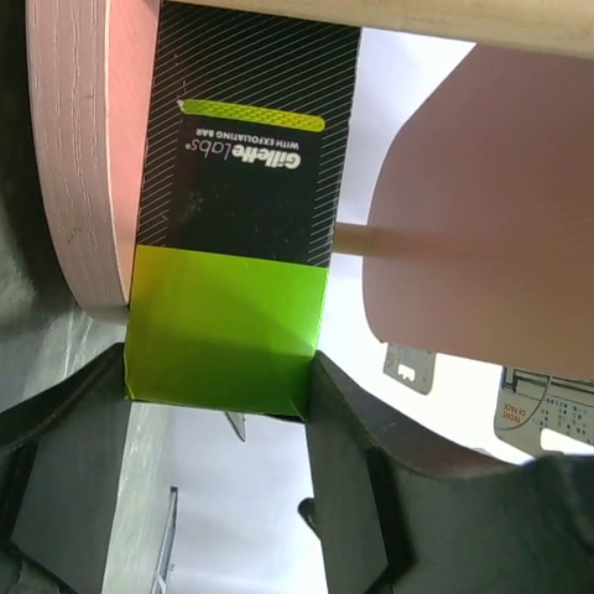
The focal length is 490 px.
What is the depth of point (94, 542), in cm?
10.6
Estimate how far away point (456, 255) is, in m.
0.283
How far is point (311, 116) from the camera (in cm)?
13.1
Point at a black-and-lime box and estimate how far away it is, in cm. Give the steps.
Location: (250, 102)
Edges: (141, 199), (334, 222)
Size in pixels = sqrt((334 - 141)**2 + (222 - 199)**2) = 194 px
Real size ~ 5.3 cm
Distance from the camera = focal length * real size / size in pixels = 490 * 5.3 / 194 = 13.4 cm
